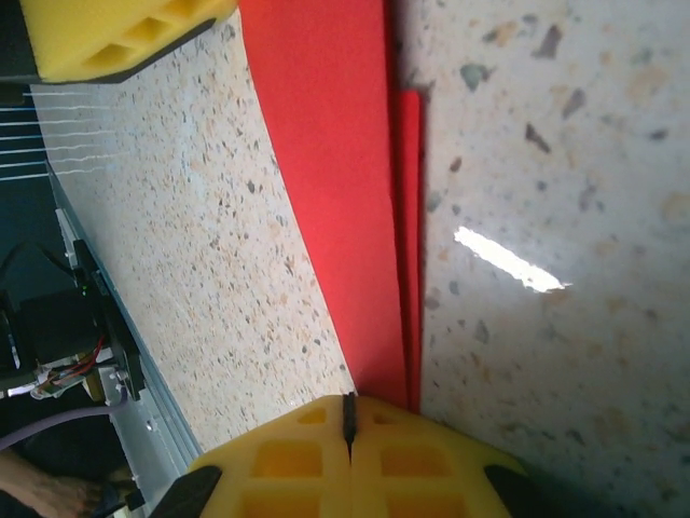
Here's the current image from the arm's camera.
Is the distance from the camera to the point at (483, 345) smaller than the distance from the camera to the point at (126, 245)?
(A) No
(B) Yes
(B)
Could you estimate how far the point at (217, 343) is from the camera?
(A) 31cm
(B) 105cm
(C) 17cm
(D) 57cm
(C)
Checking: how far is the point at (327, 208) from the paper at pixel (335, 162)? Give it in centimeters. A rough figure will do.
1cm
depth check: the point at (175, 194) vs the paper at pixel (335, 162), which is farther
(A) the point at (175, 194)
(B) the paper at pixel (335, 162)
(A)
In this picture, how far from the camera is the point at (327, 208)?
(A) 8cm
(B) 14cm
(A)
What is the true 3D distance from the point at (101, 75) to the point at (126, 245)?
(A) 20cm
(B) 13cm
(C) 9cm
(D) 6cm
(A)
